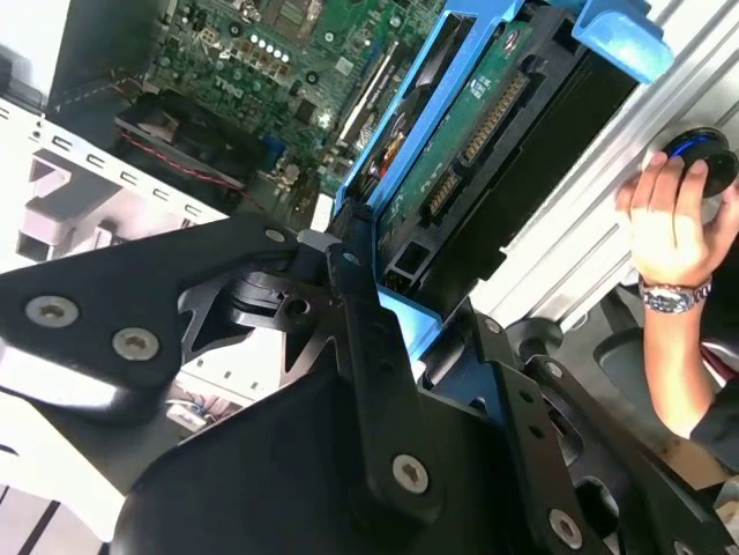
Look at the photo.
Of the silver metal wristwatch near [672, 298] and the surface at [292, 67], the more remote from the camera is the silver metal wristwatch near [672, 298].
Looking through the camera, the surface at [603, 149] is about 456 mm away.
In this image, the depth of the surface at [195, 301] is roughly 90 mm.
